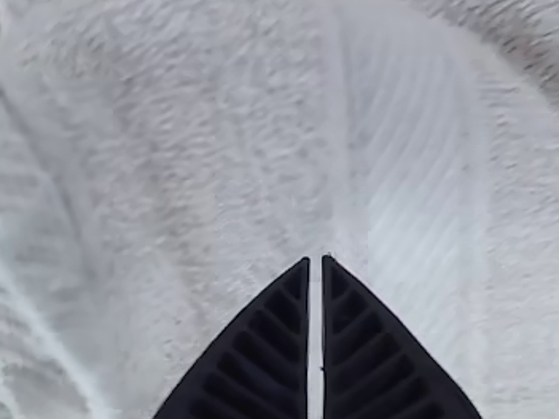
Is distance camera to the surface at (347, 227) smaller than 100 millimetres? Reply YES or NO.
NO
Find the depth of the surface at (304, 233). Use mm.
179 millimetres
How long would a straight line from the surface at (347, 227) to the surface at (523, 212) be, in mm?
37 millimetres
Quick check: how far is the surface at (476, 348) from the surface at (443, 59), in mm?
62 millimetres
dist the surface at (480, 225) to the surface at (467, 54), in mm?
35 millimetres
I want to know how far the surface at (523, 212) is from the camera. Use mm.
178 millimetres
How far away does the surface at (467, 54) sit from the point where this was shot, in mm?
174 millimetres
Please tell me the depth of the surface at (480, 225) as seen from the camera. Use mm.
178 millimetres
